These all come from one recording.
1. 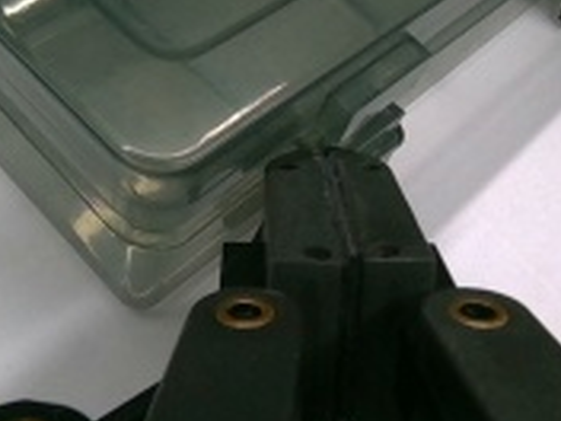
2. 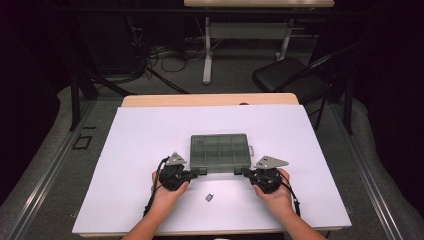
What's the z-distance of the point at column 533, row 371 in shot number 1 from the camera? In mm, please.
61 millimeters, roughly.
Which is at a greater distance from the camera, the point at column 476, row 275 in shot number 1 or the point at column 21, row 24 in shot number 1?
The point at column 476, row 275 in shot number 1 is further.
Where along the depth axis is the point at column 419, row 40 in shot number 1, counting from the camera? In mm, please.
Somewhere near 113 millimeters.
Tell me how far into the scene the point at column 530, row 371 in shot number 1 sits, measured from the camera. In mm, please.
Roughly 61 millimeters.
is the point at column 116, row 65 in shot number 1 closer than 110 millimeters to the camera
Yes.
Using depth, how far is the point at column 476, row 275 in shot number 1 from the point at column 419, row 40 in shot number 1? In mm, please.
Approximately 55 millimeters.
